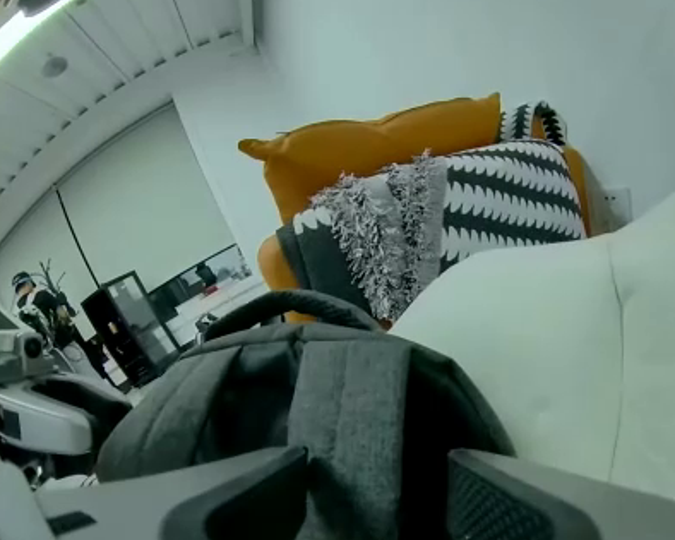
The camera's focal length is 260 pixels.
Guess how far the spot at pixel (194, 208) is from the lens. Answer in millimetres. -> 2775
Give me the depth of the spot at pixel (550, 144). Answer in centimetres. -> 39.0
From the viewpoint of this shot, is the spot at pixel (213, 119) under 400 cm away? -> yes
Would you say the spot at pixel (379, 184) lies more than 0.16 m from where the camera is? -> yes
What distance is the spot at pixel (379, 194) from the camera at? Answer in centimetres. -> 32.1
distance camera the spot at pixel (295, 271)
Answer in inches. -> 13.0
